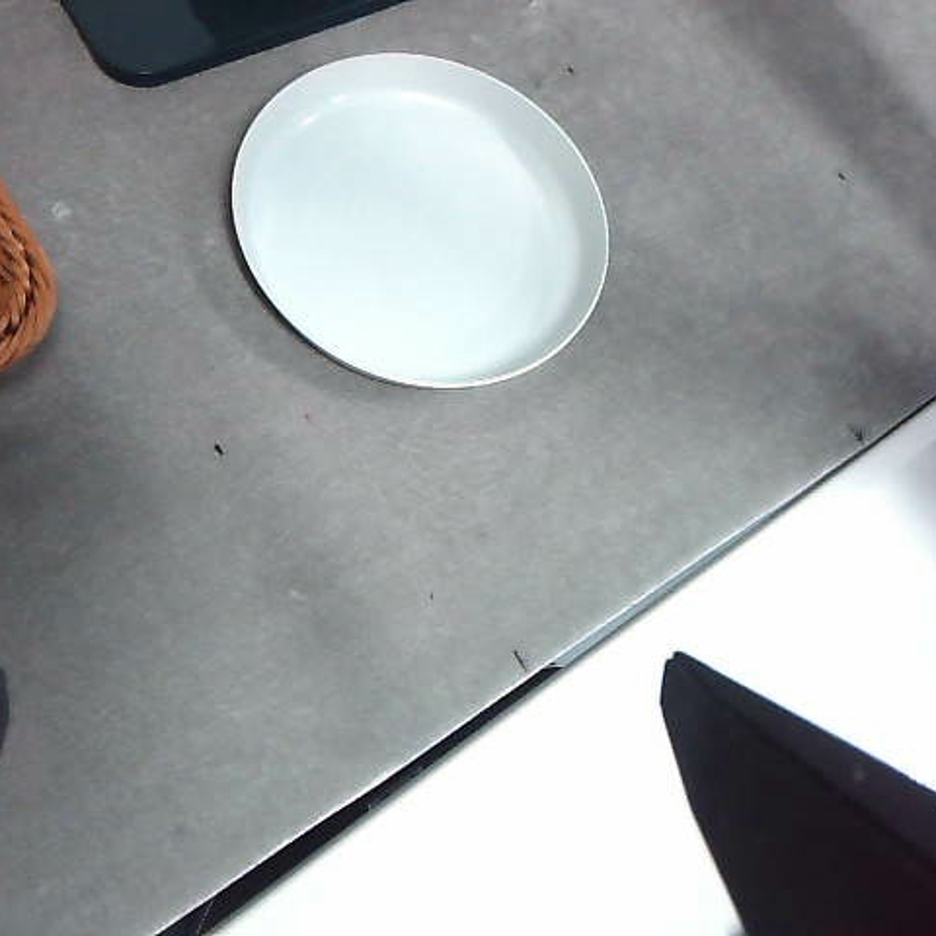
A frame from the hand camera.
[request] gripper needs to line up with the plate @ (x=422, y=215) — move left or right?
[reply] right
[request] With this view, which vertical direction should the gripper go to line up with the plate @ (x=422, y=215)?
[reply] up
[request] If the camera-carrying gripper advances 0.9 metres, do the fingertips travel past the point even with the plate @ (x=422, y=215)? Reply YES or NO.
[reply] YES
